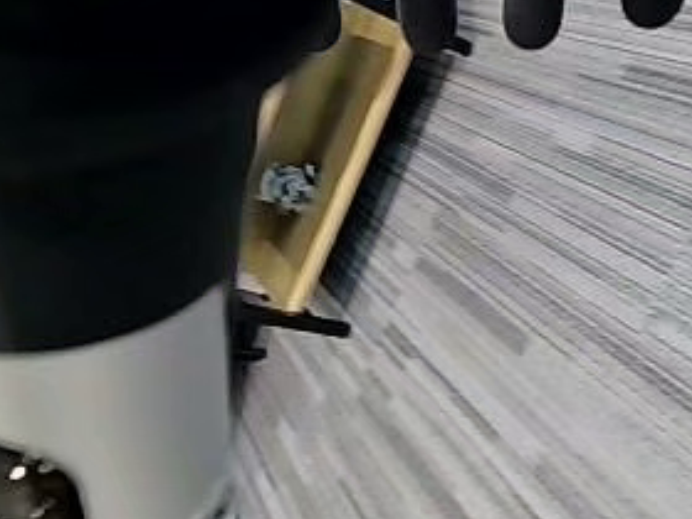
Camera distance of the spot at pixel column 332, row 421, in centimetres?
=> Close to 130.1 cm.
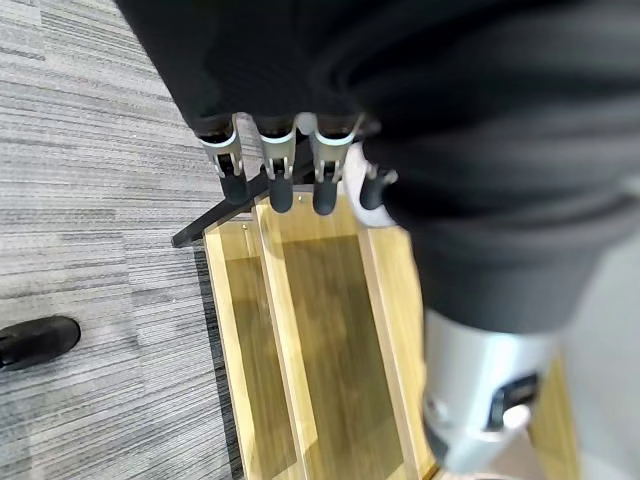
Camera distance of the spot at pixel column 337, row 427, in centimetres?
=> Close to 48.3 cm.
